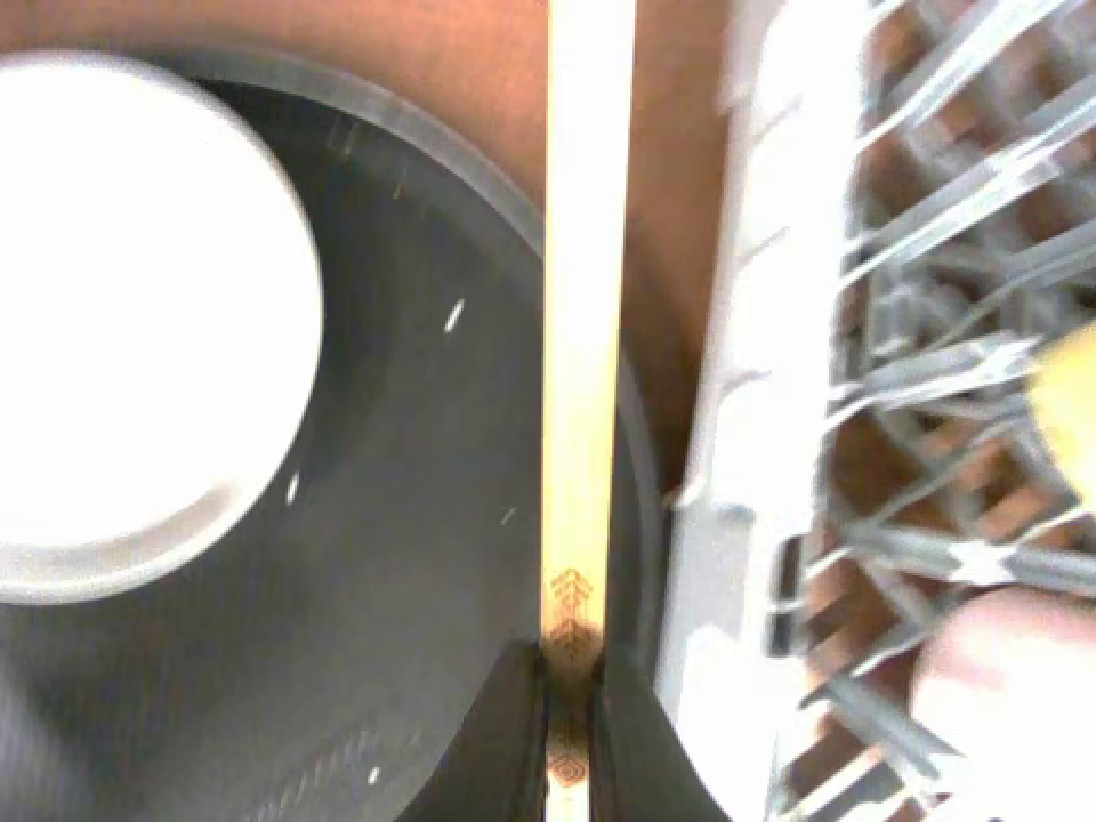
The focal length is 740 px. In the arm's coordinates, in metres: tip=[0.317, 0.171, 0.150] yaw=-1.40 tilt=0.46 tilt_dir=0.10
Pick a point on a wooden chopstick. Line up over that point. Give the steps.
Wooden chopstick: pixel (587, 343)
Where the gripper would land: (562, 680)
Gap right in the picture ≈ 0.002 m
Gap up in the picture ≈ 0.041 m
Picture right, in the arm's axes = (cos(yaw), sin(yaw)) = (cos(-1.40), sin(-1.40)) = (0.170, -0.985)
Picture up, in the arm's axes = (-sin(yaw), cos(yaw)) = (0.985, 0.170)
Move = gap right × picture right + gap up × picture up = 0.002 × (0.170, -0.985) + 0.041 × (0.985, 0.170) = (0.041, 0.005) m
Target = tip + move = (0.317, 0.171) + (0.041, 0.005) = (0.358, 0.176) m
Distance to move = √(0.041² + 0.005²) = 0.041 m
Already lined up (within 0.02 m)? 0.041 ≥ 0.02, so no
